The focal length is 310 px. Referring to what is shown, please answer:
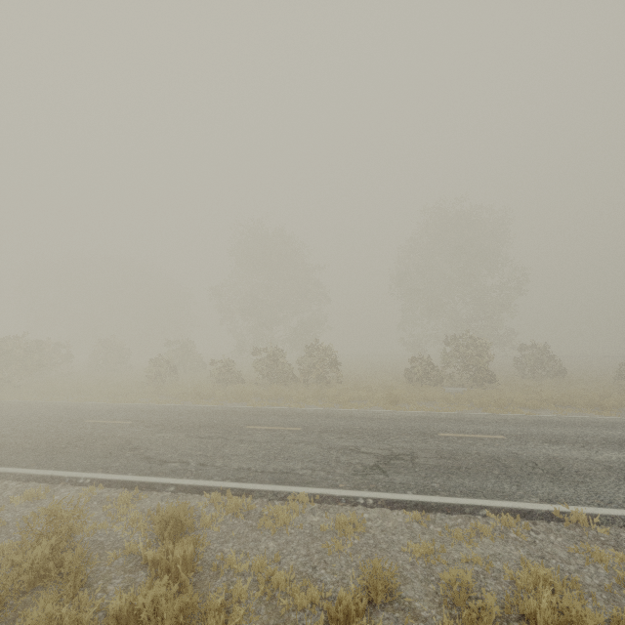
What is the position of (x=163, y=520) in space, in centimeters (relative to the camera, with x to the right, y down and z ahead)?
(-227, 316, 476)

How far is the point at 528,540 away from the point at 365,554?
2512 millimetres

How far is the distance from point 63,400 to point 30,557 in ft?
51.5

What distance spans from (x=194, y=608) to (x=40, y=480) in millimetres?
5520

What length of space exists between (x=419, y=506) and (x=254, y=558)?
300cm

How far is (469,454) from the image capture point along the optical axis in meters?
7.52

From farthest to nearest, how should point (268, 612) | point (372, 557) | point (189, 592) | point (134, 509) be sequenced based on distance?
point (134, 509)
point (372, 557)
point (268, 612)
point (189, 592)

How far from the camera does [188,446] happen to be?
8242mm

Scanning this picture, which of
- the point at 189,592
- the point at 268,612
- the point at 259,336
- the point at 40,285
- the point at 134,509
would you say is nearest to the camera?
the point at 189,592

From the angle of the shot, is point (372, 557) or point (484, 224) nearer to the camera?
point (372, 557)

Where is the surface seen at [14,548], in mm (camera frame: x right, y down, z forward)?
(-4289, 3390, 4492)

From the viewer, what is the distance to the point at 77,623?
123 inches

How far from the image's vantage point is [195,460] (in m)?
7.38

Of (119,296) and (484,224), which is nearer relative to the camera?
(484,224)

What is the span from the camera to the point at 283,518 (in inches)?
202

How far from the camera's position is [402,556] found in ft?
14.4

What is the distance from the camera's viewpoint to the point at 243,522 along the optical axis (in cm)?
520

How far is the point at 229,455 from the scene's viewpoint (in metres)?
7.64

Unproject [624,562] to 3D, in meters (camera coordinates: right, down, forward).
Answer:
(4.21, 3.38, 4.22)

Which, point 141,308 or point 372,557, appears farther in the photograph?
point 141,308
